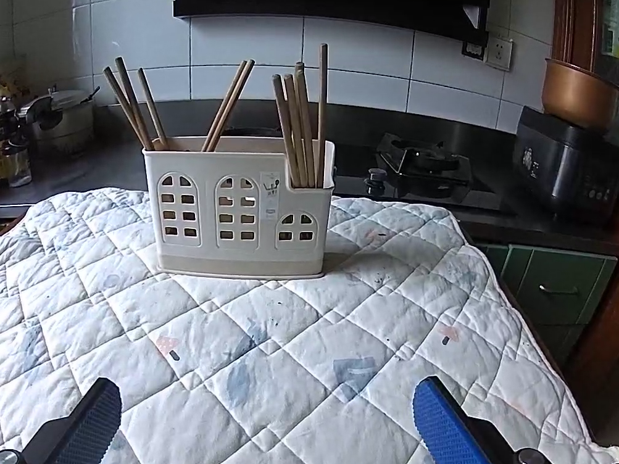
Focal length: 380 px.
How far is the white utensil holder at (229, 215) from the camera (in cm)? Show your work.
Actual size: about 18.7 cm
Opposite edges: (152, 204), (329, 210)
Size in pixels = sqrt((329 - 152)^2 + (210 - 204)^2) = 177 px
Distance from the camera = focal length * actual size / size in pixels = 380 * 18.7 / 177 = 40.1 cm
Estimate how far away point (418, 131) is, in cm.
103.9
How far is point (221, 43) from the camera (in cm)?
95.7
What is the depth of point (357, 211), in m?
0.59
